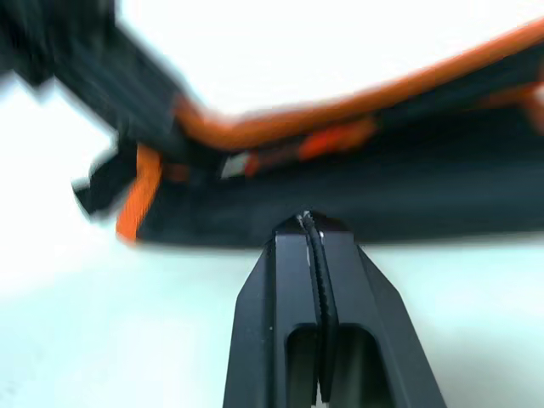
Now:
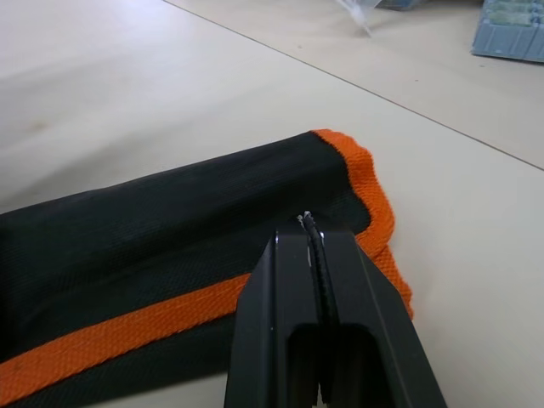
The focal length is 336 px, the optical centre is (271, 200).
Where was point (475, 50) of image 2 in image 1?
out of view
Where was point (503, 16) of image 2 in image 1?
out of view
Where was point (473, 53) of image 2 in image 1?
out of view
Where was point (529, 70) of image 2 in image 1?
out of view
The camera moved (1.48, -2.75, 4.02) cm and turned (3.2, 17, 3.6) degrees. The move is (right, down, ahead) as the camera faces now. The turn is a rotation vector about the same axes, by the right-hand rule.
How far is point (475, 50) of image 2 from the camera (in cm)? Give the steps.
In image 1: out of view, so can't triangulate
Estimated depth ≈ 23.2 cm
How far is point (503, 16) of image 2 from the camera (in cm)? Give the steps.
In image 1: out of view, so can't triangulate
Estimated depth ≈ 25.5 cm
